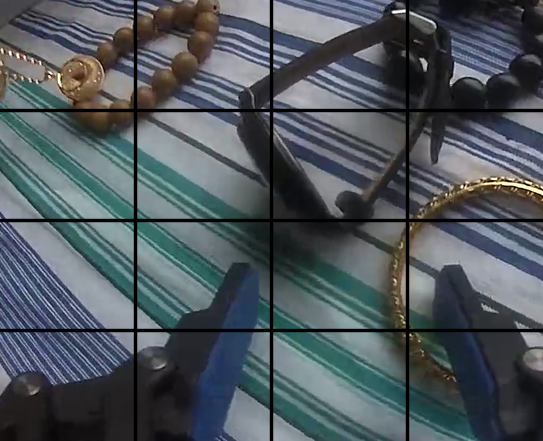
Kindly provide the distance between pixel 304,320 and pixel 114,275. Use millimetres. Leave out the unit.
83
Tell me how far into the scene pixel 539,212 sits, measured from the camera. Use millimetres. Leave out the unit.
135
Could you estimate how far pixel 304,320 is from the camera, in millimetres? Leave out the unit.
150
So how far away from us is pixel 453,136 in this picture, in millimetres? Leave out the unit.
154
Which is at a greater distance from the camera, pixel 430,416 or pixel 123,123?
pixel 123,123
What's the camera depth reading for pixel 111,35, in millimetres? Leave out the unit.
231
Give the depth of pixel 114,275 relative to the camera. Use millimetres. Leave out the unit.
179
